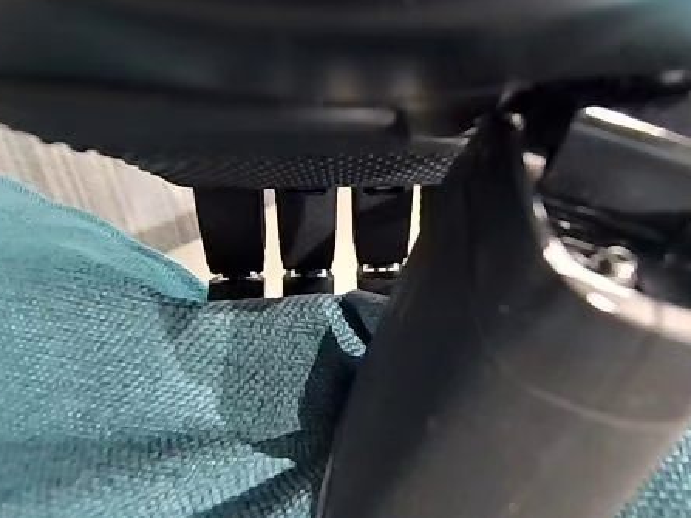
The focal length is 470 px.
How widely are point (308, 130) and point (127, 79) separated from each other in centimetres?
2.7

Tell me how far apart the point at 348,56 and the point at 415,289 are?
0.04 m

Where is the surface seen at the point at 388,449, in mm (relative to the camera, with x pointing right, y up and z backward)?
(8, -34, -85)

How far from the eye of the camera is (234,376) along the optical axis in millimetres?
88

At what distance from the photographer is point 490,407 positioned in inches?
2.78

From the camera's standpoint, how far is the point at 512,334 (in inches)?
2.53

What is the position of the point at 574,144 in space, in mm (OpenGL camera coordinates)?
(30, 15, -60)

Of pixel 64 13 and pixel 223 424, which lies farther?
pixel 223 424

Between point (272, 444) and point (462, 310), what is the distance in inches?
1.77

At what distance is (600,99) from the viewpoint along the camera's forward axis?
61 millimetres

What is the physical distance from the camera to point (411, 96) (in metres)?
0.07

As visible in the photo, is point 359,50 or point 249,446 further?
point 249,446

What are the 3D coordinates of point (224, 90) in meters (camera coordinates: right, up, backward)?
(-0.017, 0.023, -0.063)

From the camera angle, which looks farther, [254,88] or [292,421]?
[292,421]

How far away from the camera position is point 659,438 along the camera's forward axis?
0.222 ft

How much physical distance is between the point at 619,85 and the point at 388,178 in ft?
0.15

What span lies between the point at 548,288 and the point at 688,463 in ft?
0.18

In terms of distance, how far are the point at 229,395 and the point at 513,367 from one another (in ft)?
0.17

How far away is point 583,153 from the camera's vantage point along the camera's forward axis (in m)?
0.06

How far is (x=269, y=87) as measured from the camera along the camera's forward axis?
6.3cm

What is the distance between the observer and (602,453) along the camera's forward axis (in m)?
0.07
